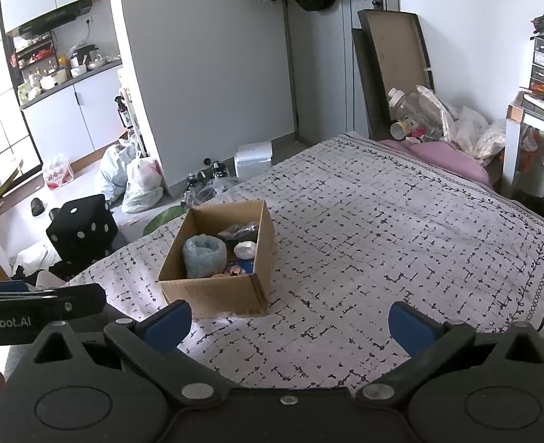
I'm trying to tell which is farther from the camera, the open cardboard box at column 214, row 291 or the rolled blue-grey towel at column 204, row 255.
rolled blue-grey towel
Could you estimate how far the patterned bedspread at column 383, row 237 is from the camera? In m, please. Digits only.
0.565
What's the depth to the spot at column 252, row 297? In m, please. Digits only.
0.432
